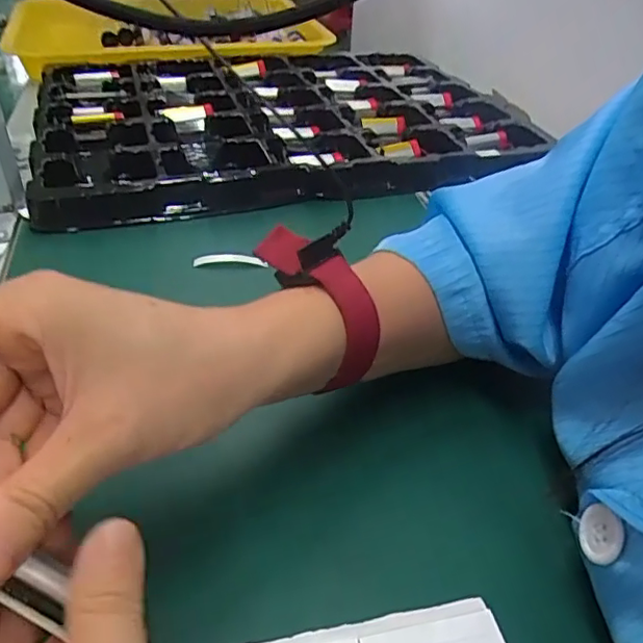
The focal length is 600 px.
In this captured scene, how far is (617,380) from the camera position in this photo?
0.755 feet

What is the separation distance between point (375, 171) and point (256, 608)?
0.34 meters

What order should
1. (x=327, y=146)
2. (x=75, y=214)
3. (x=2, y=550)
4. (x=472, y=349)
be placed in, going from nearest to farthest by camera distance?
(x=2, y=550), (x=472, y=349), (x=75, y=214), (x=327, y=146)

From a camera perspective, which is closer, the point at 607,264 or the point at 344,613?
the point at 344,613

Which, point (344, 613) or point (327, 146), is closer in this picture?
point (344, 613)

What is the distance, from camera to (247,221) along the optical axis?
45.1 centimetres

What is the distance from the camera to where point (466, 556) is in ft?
0.79

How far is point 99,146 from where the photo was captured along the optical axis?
522 mm

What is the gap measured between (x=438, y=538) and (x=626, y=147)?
6.96 inches

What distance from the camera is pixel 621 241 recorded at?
0.802ft

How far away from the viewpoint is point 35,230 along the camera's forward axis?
41.2 centimetres

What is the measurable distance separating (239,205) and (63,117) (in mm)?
209

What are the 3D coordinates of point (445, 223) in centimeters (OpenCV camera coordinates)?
(6.2, -4.9, 29.8)

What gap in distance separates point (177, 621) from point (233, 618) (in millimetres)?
20

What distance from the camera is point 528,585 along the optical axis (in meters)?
0.23

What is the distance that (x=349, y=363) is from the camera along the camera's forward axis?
246mm

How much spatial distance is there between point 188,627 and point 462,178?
0.40 meters

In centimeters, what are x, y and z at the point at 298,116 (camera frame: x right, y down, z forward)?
(-2.2, -19.2, 55.9)

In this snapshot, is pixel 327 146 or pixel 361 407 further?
pixel 327 146

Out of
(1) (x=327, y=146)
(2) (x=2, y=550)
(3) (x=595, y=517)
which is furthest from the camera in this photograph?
(1) (x=327, y=146)

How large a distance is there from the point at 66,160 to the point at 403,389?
326 millimetres

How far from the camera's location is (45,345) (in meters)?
0.18

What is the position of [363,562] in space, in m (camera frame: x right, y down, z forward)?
(0.017, 0.095, 0.237)
